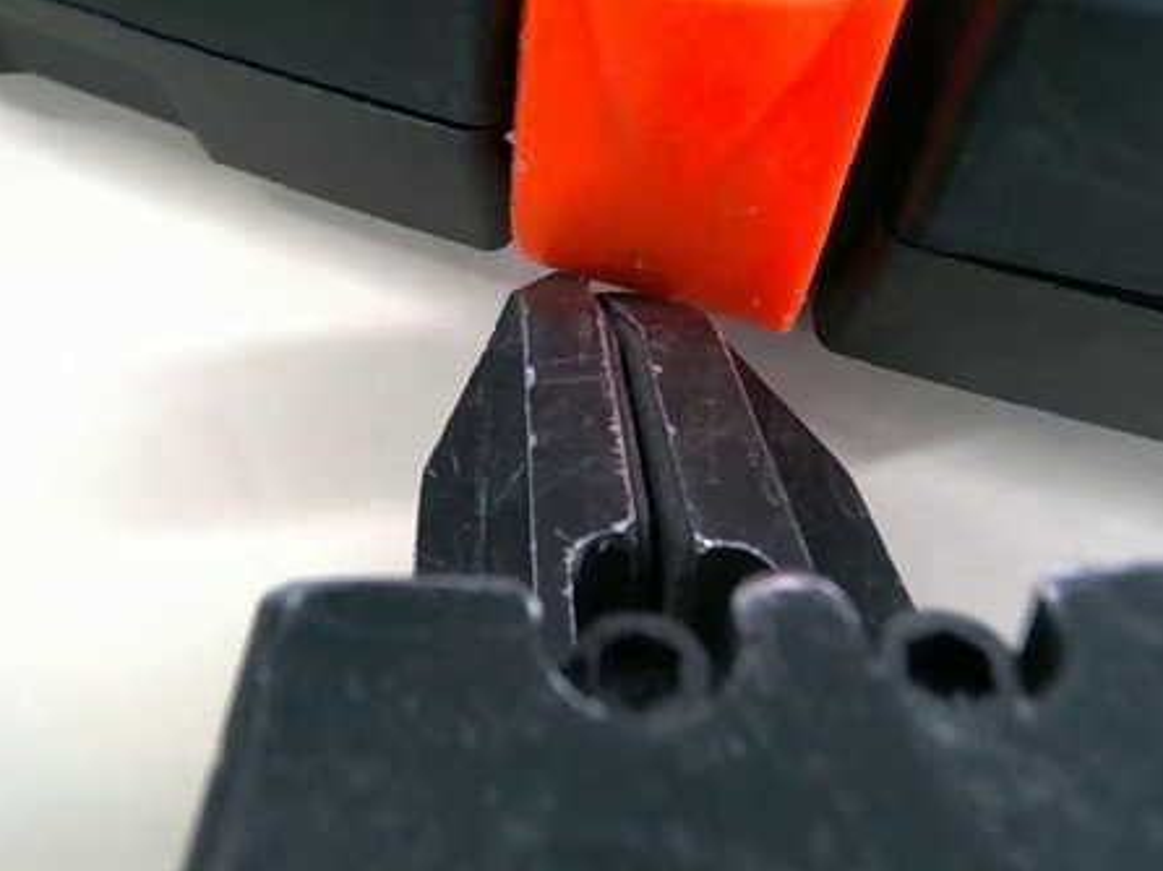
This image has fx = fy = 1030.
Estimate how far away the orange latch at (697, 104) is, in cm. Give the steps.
True size ≈ 2.7 cm
Opposite edges: (518, 67), (862, 138)
Size in pixels = √((862 - 518)² + (138 - 67)²) = 351 px
Depth = focal length × true size / size in pixels = 1030 × 2.7 / 351 = 7.9 cm
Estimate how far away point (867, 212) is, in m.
0.085
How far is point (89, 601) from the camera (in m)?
0.106
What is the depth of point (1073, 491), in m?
0.101
